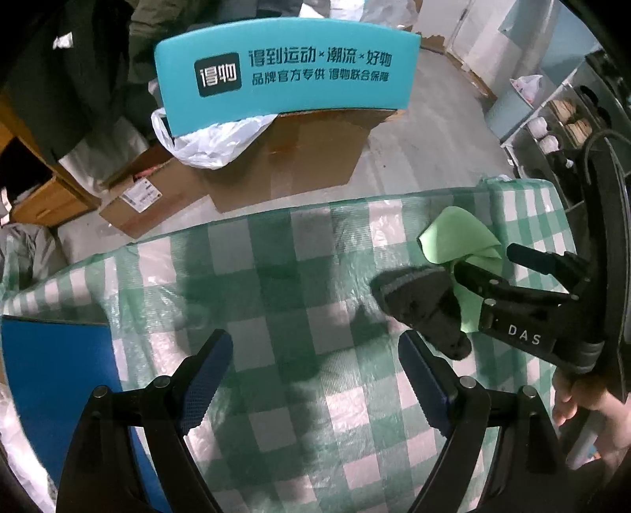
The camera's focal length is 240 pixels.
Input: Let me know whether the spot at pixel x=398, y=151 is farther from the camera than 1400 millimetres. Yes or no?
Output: No
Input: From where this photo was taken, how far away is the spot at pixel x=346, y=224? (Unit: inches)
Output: 6.9 inches from the camera.
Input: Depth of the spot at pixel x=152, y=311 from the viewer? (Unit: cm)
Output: The depth is 14.4 centimetres.
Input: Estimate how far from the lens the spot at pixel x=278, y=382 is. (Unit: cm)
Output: 15.8 centimetres.
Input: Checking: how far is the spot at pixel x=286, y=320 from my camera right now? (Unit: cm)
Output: The camera is 16.6 centimetres from the spot at pixel x=286, y=320.
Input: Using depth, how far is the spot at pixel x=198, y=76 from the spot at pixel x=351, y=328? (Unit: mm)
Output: roughly 306 millimetres
